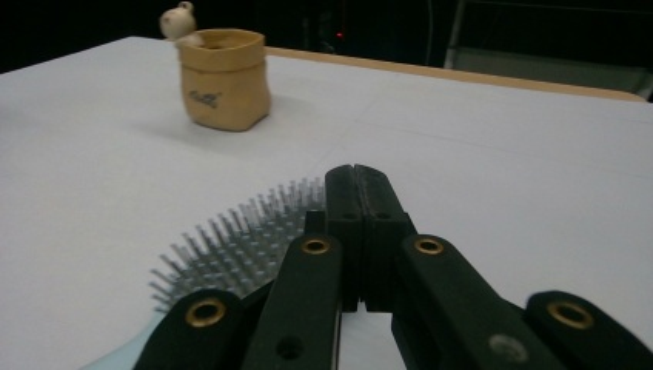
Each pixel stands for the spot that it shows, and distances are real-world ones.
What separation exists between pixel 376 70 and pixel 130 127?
1.003ft

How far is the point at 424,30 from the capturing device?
5.235 feet

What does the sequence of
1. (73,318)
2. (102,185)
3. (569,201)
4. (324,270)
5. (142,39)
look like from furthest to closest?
1. (142,39)
2. (102,185)
3. (569,201)
4. (73,318)
5. (324,270)

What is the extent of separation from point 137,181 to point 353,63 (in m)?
0.350

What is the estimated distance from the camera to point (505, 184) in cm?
24.4

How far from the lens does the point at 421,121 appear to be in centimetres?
32.8

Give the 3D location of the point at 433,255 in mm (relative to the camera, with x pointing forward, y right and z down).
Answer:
(68, 22, 14)

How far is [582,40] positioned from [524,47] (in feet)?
0.678

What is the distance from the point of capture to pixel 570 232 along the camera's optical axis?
0.671ft

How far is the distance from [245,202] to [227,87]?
116mm

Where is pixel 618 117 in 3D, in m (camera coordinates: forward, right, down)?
(0.321, 0.282, -0.064)

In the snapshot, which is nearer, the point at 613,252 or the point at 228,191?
the point at 613,252

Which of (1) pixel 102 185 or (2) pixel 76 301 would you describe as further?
(1) pixel 102 185

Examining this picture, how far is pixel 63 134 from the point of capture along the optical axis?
0.322 m

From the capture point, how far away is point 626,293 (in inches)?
6.68

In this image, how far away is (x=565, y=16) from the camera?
1.348 meters

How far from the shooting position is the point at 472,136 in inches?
11.87

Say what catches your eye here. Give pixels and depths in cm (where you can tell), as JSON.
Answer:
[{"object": "pot", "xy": [224, 79], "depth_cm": 28.8}, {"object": "bristles", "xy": [239, 241]}]
